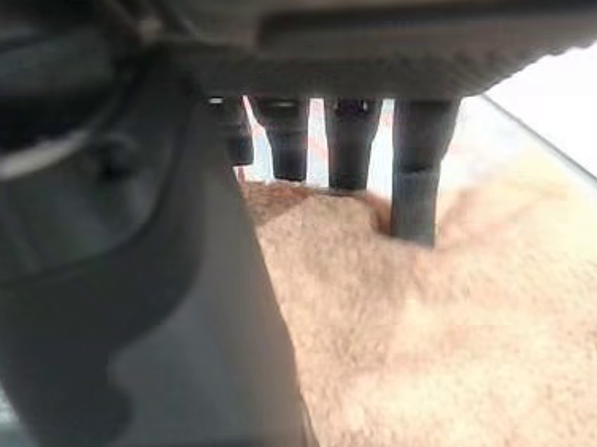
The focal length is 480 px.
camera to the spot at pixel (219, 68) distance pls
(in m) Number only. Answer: 0.066
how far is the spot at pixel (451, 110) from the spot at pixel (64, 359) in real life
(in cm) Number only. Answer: 11.2
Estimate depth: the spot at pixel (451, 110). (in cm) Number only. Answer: 13.1
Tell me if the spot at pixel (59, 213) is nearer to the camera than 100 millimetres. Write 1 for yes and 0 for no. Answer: 1
